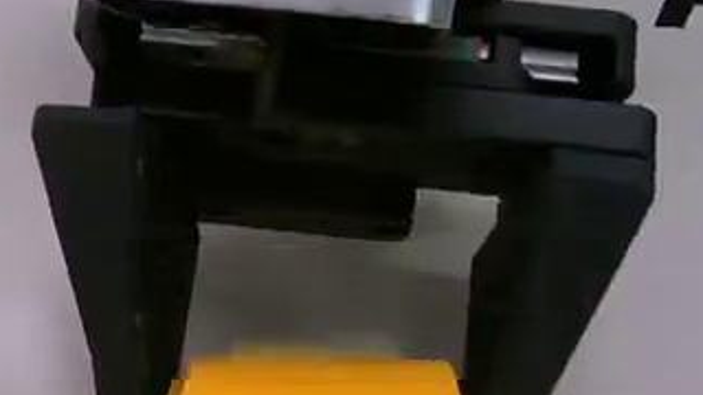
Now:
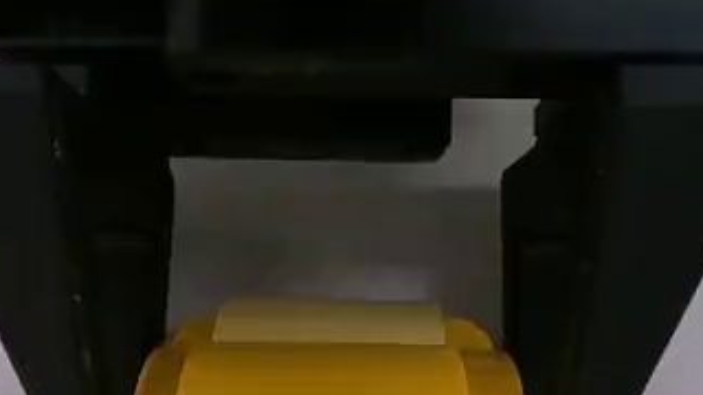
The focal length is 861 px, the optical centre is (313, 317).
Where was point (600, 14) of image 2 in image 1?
[537, 122]
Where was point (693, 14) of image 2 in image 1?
[594, 126]
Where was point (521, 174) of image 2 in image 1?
[491, 252]
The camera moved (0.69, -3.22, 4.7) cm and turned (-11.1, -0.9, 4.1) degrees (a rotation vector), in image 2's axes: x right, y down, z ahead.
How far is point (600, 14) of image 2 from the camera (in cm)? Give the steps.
Match in image 1: (537, 122)
Lens distortion: small
Corrected for the turn = (537, 122) rotated by (11.1, 0.9, -4.1) degrees = (546, -83)
Parallax in y = -83 - 14 = -97 px
Pixels from centre = -83 - 317 = -400 px
Depth = (focal length * move down - pixels from centre * move ahead) / parallax = (861 * (-3.22) - (-400) * 4.7) / (-97) = (-2772.42 - (-1880)) / (-97) = -892.42 / (-97) = 9.2 cm
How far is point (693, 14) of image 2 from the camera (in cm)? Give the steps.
Match in image 1: (594, 126)
Lens distortion: small
Corrected for the turn = (594, 126) rotated by (11.1, 0.9, -4.1) degrees = (607, -83)
Parallax in y = -83 - 14 = -97 px
Pixels from centre = -83 - 317 = -400 px
Depth = (focal length * move down - pixels from centre * move ahead) / parallax = (861 * (-3.22) - (-400) * 4.7) / (-97) = (-2772.42 - (-1880)) / (-97) = -892.42 / (-97) = 9.2 cm
